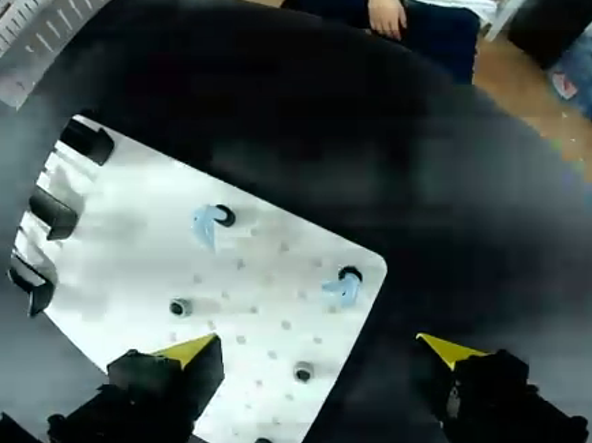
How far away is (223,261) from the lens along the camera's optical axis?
167mm

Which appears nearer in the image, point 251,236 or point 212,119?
point 251,236

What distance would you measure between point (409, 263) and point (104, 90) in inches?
12.04

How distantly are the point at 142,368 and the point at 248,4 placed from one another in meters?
0.311

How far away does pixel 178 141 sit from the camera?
19.5 cm

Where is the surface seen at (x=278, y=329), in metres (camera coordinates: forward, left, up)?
(0.157, 0.011, -0.061)

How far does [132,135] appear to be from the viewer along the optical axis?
0.654 ft

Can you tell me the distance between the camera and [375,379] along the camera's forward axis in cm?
15.4

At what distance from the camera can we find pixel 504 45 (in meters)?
1.146

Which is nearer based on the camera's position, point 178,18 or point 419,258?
point 419,258

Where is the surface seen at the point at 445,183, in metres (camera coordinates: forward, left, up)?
(0.182, -0.103, 0.028)

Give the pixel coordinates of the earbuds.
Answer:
(205, 224)

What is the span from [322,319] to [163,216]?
0.119 m

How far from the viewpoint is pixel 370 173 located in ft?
0.606

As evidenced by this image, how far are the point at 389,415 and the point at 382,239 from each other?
0.117 metres

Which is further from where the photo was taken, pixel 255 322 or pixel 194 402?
pixel 255 322

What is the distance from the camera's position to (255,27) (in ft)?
0.726

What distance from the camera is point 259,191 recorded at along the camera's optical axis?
7.24 inches
